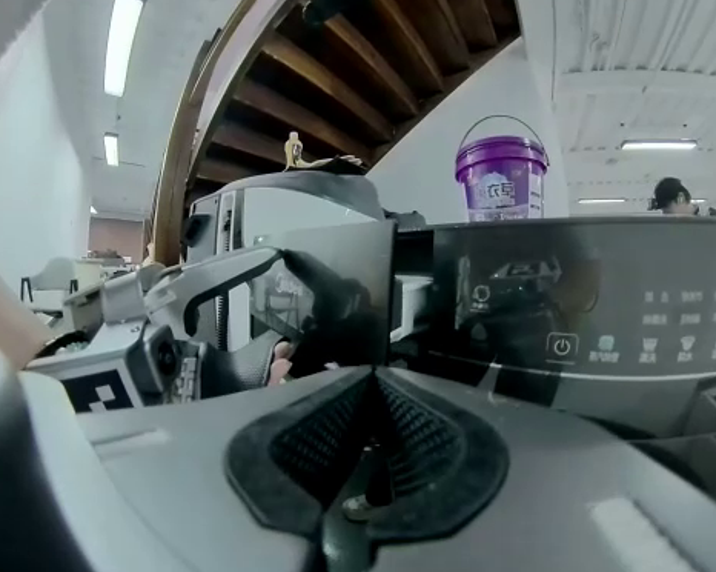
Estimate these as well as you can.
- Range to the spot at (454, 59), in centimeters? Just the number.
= 107.8
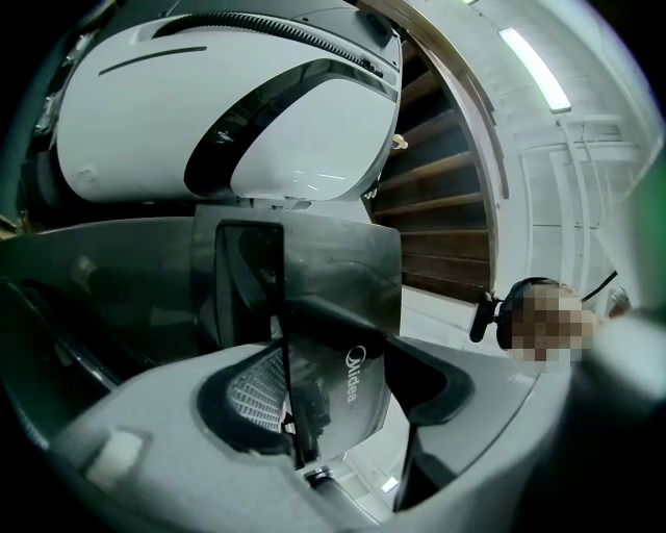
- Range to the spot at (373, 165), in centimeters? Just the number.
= 34.7
